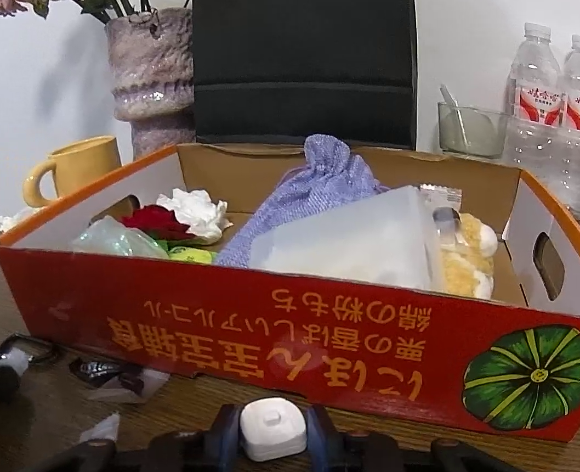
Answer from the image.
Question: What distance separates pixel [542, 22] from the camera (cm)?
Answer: 38.6 cm

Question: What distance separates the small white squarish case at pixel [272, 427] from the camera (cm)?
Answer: 13.4 cm

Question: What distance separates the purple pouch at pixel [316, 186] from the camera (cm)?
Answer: 26.6 cm

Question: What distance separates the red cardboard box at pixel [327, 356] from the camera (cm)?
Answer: 15.8 cm

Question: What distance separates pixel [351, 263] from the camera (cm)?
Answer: 16.9 cm

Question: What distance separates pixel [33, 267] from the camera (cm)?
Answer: 19.0 cm

